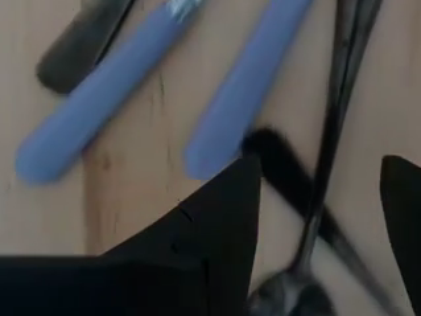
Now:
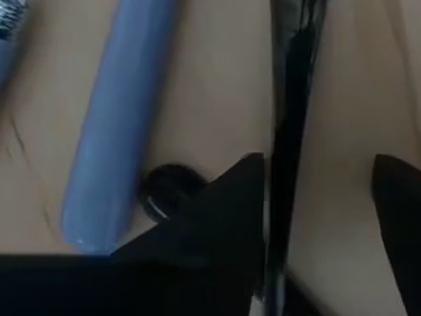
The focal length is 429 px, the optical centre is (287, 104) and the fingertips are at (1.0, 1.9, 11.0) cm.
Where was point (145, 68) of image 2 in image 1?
[272, 62]
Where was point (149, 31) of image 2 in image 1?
[279, 39]
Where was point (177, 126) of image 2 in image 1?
[278, 103]
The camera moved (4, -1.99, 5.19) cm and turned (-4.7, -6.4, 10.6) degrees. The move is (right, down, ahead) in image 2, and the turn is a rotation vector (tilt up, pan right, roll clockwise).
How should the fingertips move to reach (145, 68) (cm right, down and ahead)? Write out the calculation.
In image 1: (272, 62)
Lens distortion: small
Corrected for the turn = (272, 62) rotated by (4.7, 6.4, -10.6) degrees = (309, 25)
Shift in x = 309 - 145 = 164 px
Pixels from centre = 309 - 287 = 22 px
Depth = (focal length × move right - pixels from centre × move ahead) / shift = (429 × 4 - 22 × 5.19) / 164 = (1716 - 114.18) / 164 = 1601.82 / 164 = 9.8 cm
Right of the camera = (x - centre x) × depth / focal length = (145 - 287) × 9.8 / 429 = -3.2 cm
Down from the camera = (y - centre y) × depth / focal length = (68 - 104) × 9.8 / 429 = -0.8 cm
Offset = (right, down, depth) - fingertips = (-3.2, -0.8, 9.8) - (1.0, 1.9, 11.0) = (-4.2, -2.7, -1.2) cm
Between the fingers? no
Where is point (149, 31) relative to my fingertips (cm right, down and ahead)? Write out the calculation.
In image 1: (279, 39)
Lens distortion: small
Corrected for the turn = (279, 39) rotated by (4.7, 6.4, -10.6) degrees = (312, 1)
Shift in x = 312 - 149 = 163 px
Pixels from centre = 312 - 287 = 25 px
Depth = (focal length × move right - pixels from centre × move ahead) / shift = (429 × 4 - 25 × 5.19) / 163 = (1716 - 129.75) / 163 = 1586.25 / 163 = 9.7 cm
Right of the camera = (x - centre x) × depth / focal length = (149 - 287) × 9.7 / 429 = -3.1 cm
Down from the camera = (y - centre y) × depth / focal length = (31 - 104) × 9.7 / 429 = -1.7 cm
Offset = (right, down, depth) - fingertips = (-3.1, -1.7, 9.7) - (1.0, 1.9, 11.0) = (-4.1, -3.6, -1.3) cm
Between the fingers? no
